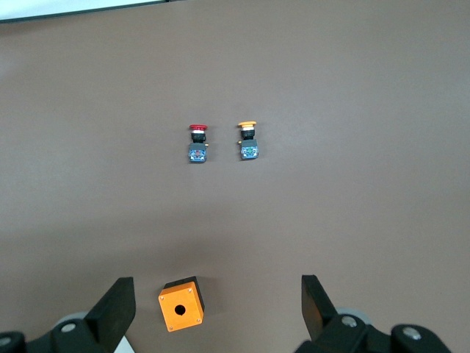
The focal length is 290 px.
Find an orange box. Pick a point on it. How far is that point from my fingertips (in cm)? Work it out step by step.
Where the fingertips would meet: at (218, 281), depth: about 16.4 cm
Orange box: at (179, 302), depth: about 56.9 cm
Ahead = object depth - fingertip depth = 56.9 - 16.4 = 40.5 cm
Right of the fingertips: about -10.4 cm
Down from the fingertips: about 19.1 cm
Distance = sqrt(ahead^2 + right^2 + down^2) = sqrt(40.5^2 + (-10.4)^2 + 19.1^2) = 46.0 cm
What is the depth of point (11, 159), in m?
0.613
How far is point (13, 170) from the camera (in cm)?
61.4
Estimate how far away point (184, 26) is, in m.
0.605
